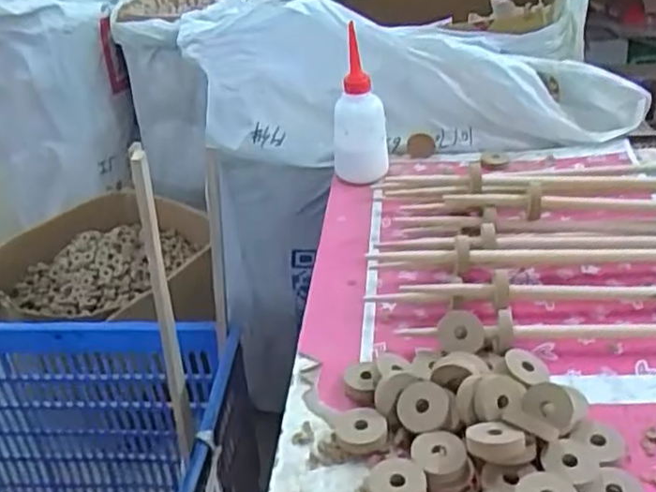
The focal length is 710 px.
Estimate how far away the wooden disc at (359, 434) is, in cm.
48.6
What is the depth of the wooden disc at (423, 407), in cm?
48.0
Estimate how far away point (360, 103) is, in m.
0.761
